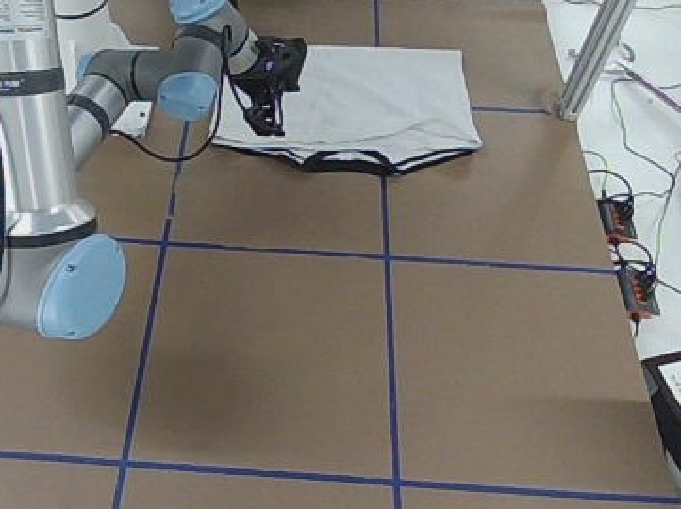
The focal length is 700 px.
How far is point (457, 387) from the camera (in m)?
1.095
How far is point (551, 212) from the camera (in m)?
1.303
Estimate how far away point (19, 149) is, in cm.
68.6
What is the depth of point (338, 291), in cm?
119.6
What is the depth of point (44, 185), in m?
0.702
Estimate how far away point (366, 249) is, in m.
1.253
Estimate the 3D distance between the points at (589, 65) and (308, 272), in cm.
67.9
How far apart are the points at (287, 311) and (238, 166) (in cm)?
34.5
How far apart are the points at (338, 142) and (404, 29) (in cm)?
42.2
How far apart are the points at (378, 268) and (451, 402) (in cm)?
26.9
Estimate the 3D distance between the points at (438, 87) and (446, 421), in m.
0.746
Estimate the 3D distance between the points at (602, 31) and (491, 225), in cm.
40.3
